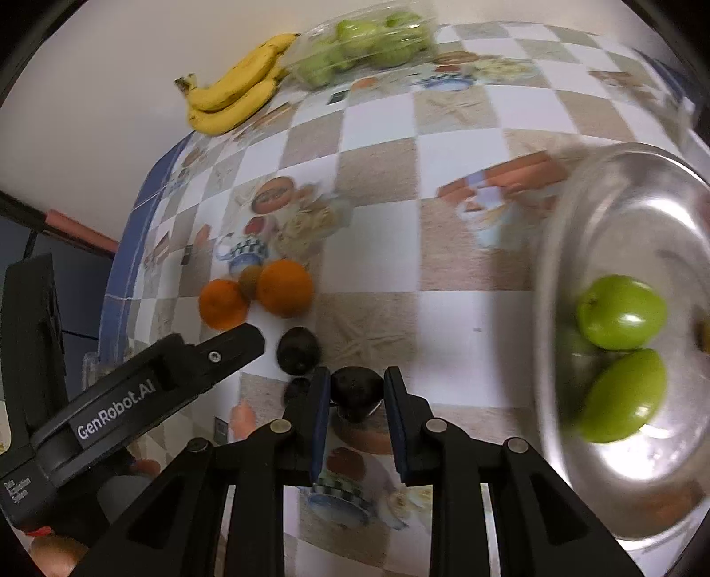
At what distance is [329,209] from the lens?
0.190 meters

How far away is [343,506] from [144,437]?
1.003 ft

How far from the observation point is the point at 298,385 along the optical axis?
0.153 metres

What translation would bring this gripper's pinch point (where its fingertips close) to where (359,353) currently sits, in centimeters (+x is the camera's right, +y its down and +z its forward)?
(0.2, -0.9, 2.8)

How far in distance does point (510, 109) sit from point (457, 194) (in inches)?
3.89

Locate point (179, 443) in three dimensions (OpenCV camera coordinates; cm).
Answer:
(-18.3, 14.4, 21.5)

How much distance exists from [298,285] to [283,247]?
0.056 m

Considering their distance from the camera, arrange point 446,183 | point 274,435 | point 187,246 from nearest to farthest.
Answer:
1. point 274,435
2. point 446,183
3. point 187,246

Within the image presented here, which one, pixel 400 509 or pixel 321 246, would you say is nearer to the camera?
pixel 400 509

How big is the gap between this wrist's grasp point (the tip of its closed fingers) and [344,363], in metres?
0.031

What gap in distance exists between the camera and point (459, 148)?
15.5 centimetres

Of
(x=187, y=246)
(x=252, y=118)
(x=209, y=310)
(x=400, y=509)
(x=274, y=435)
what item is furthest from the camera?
(x=252, y=118)

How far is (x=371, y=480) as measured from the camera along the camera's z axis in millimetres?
134

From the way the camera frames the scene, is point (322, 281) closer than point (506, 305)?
No

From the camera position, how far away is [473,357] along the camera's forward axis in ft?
0.423

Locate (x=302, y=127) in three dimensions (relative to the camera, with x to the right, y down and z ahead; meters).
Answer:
(-0.053, -0.181, 0.231)

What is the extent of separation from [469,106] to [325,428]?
23.4 cm

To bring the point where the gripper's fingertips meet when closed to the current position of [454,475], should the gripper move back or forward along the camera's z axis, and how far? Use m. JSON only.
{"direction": "back", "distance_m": 0.075}

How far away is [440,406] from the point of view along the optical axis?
0.131 metres

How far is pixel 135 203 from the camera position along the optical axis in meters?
0.494

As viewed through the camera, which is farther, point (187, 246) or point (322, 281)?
point (187, 246)

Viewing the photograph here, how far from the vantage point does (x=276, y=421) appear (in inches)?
3.13

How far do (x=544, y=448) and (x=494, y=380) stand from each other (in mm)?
48

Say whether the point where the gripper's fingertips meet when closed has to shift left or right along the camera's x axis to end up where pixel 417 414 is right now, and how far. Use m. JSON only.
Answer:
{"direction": "right", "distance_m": 0.020}

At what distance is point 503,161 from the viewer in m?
0.140

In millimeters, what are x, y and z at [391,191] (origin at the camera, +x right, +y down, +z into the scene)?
(25, -76, 171)

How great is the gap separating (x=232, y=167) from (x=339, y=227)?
0.643 feet
